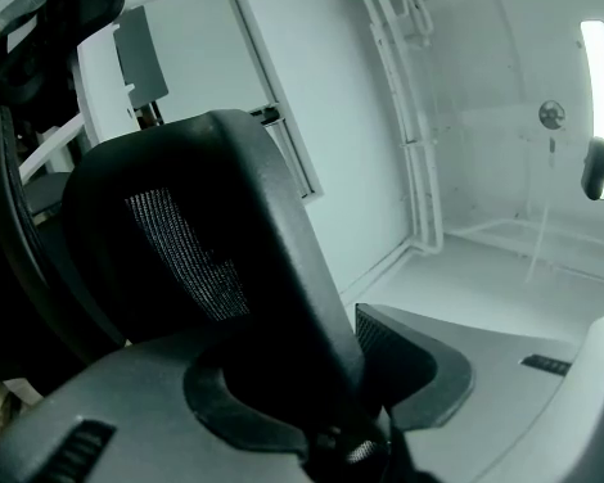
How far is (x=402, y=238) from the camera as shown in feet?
7.275

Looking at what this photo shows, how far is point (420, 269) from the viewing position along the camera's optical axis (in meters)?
2.124

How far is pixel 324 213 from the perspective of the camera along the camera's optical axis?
1.636m

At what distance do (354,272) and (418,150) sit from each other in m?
1.399

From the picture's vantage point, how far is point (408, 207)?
211.5cm

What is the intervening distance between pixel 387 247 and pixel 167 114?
2391mm

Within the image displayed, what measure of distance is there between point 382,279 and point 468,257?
1144 millimetres

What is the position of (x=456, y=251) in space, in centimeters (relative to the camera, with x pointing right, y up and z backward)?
(196.4, -18.6, -206.3)

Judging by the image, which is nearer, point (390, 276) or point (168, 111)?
point (168, 111)

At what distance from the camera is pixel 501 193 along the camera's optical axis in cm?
149.5

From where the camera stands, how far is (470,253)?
76.01 inches

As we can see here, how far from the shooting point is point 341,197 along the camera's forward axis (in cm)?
165.8

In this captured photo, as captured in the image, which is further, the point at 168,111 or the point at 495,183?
the point at 495,183

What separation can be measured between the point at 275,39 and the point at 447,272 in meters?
2.849

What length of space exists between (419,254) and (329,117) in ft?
6.491

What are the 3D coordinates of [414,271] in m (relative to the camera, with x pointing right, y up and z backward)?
(1.341, -0.401, -2.138)

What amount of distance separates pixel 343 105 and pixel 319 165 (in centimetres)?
59.2

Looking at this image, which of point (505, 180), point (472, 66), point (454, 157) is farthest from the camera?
point (454, 157)

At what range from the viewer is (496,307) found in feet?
4.403

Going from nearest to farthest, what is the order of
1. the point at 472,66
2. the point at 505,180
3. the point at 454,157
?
the point at 472,66 < the point at 505,180 < the point at 454,157

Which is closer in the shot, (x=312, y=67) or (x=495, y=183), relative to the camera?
(x=312, y=67)

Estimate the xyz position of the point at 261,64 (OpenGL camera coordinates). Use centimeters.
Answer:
(-36.2, 134.9, -115.0)

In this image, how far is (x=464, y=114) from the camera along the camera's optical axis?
136.4cm
